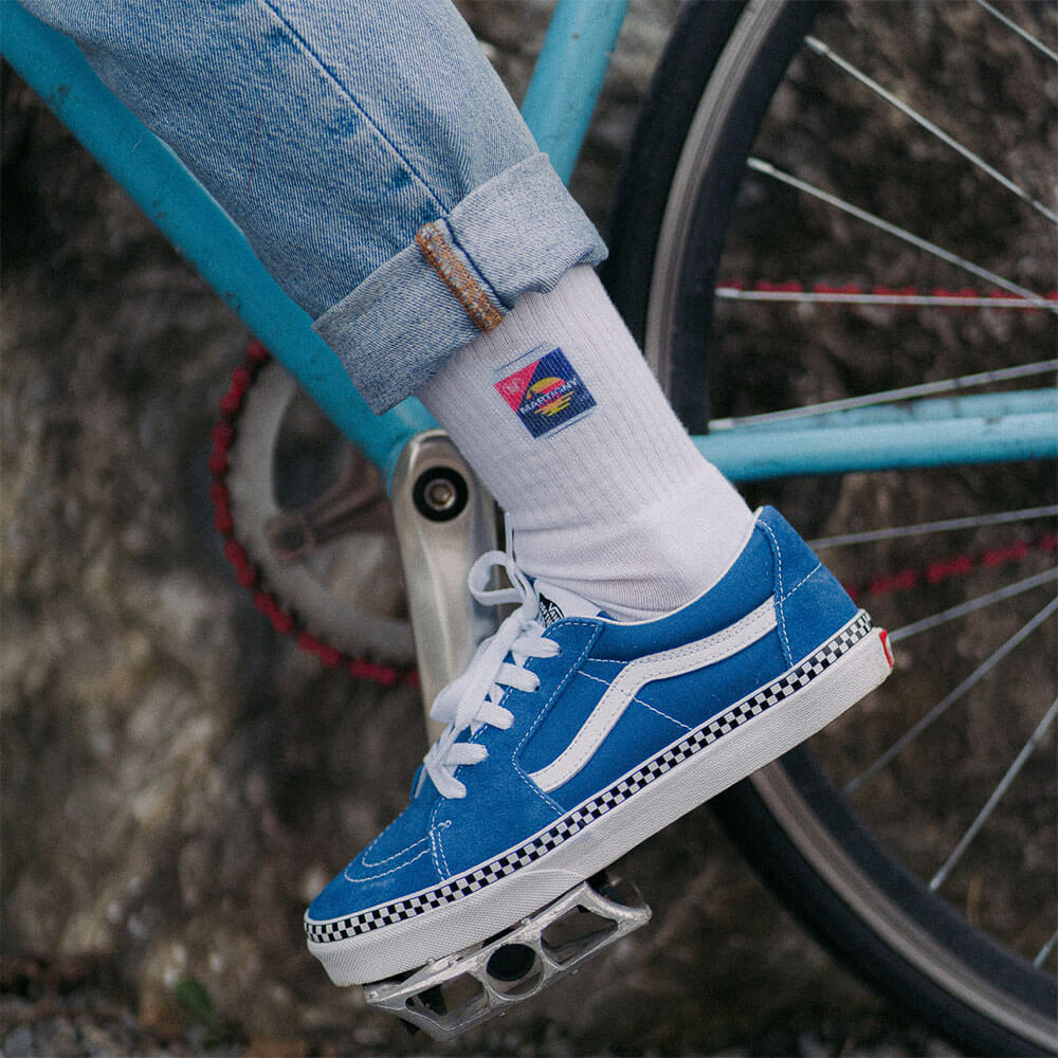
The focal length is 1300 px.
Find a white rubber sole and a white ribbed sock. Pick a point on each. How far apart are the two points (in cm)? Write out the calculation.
White rubber sole: at (613, 825), depth ≈ 59.4 cm
White ribbed sock: at (588, 456), depth ≈ 55.1 cm
Gap across the image ≈ 16.6 cm
Depth gap = 59.4 − 55.1 = 4.3 cm
Straight-line distance = √(gap across the image² + depth gap²) = √(16.6² + 4.3²) = 17.1 cm
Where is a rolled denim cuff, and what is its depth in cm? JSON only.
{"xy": [459, 279], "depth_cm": 51.0}
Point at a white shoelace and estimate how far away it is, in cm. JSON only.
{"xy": [488, 674], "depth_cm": 60.5}
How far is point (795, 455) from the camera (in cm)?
65.9
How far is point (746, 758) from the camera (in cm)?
59.2
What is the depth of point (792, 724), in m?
0.59
